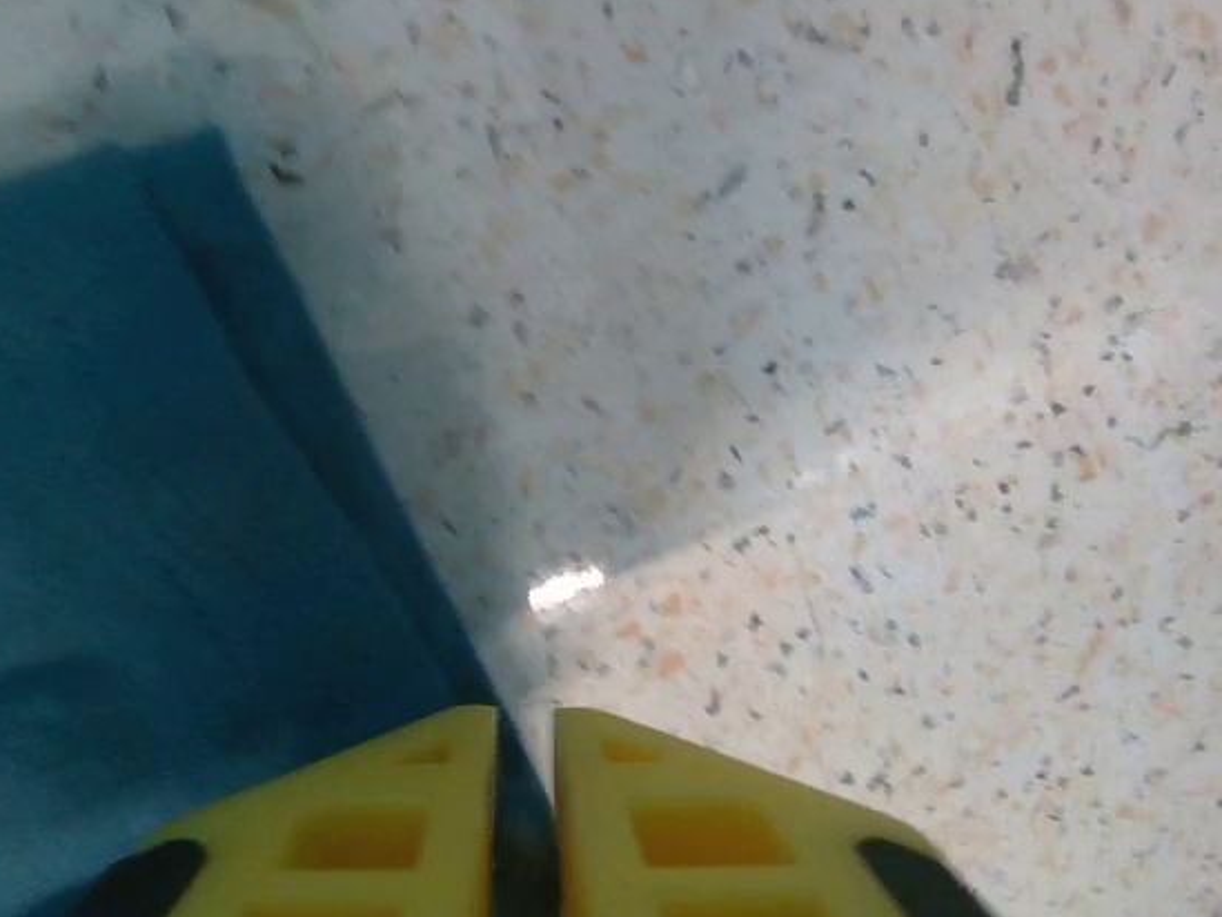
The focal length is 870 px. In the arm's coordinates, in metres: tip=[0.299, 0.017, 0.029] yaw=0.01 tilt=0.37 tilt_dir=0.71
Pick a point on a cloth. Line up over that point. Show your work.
Cloth: pixel (116, 575)
Going straight down, the gripper lands at: (486, 676)
Error right in the image ≈ -0.040 m
Error up in the image ≈ 0.021 m
Image right, in the arm's axes = (cos(yaw), sin(yaw)) = (cos(0.01), sin(0.01)) = (1.000, 0.010)
Image up, in the arm's axes = (-sin(yaw), cos(yaw)) = (-0.010, 1.000)
Move = error right · image right + error up · image up = -0.040 · (1.000, 0.010) + 0.021 · (-0.010, 1.000) = (-0.040, 0.021) m
Target = tip + move = (0.299, 0.017) + (-0.040, 0.021) = (0.259, 0.038) m
Length of the move = √((-0.040)² + 0.021²) = 0.045 m
Lined up before the move (within 0.02 m)? 0.045 ≥ 0.02, so no
